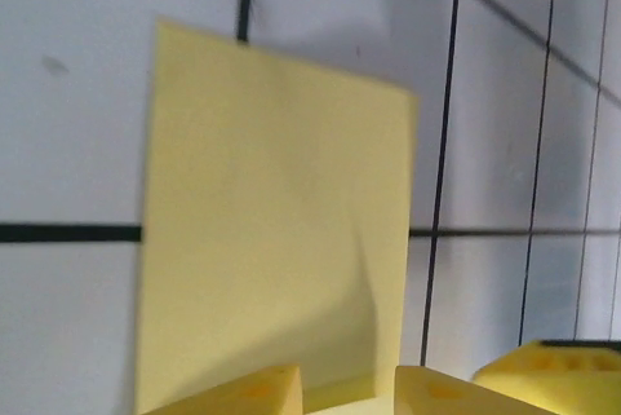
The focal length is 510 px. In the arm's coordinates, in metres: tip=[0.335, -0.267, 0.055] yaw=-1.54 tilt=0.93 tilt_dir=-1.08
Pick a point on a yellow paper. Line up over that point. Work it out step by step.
Yellow paper: at (279, 181)
Going straight down, the gripper lands at: (200, 334)
Offset right in the image: about 0.025 m
Offset up in the image: about 0.035 m
Image right, in the arm's axes = (cos(yaw), sin(yaw)) = (cos(-1.54), sin(-1.54)) = (0.031, -1.000)
Image up, in the arm's axes = (-sin(yaw), cos(yaw)) = (1.000, 0.031)
Move = offset right * image right + offset up * image up = 0.025 * (0.031, -1.000) + 0.035 * (1.000, 0.031) = (0.036, -0.024) m
New position = tip + move = (0.335, -0.267) + (0.036, -0.024) = (0.371, -0.291) m
Distance to move = sqrt(0.036^2 + (-0.024)^2) = 0.043 m
Lined up before the move (within 0.02 m)? 0.043 >= 0.02, so no
